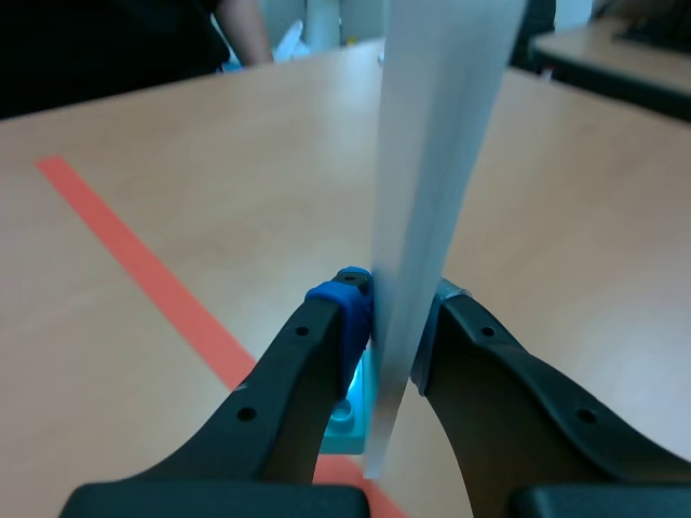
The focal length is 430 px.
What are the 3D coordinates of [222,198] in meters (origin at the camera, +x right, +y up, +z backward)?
(-0.100, 0.055, -0.335)

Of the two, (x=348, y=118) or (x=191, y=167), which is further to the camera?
(x=348, y=118)

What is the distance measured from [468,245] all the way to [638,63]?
70.6 centimetres

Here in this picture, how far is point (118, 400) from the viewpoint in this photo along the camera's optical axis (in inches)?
8.10

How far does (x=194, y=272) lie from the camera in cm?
27.3

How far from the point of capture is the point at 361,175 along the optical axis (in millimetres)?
374

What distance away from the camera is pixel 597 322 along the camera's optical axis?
0.27 m

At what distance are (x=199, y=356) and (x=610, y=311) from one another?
10.05 inches

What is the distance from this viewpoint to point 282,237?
30.5 cm

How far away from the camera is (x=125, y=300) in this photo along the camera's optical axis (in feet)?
0.83

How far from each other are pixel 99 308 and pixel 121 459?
9.7 centimetres

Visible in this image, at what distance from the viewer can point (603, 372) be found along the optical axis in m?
0.24

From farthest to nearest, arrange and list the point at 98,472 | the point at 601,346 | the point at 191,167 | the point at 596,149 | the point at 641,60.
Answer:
the point at 641,60
the point at 596,149
the point at 191,167
the point at 601,346
the point at 98,472

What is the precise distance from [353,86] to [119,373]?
1.438 feet

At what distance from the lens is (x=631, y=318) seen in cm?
27.0

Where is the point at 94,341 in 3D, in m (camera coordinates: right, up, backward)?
(-0.139, -0.041, -0.230)

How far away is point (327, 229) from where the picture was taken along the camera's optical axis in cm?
31.6

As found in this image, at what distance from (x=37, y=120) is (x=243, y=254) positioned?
0.29 meters

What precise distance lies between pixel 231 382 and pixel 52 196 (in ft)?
0.74

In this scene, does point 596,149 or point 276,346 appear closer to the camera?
point 276,346

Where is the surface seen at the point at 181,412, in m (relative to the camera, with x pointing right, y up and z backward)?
(-0.081, -0.070, -0.204)

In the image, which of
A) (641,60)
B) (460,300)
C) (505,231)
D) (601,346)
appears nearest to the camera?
(460,300)

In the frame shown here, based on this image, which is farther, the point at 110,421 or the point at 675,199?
the point at 675,199
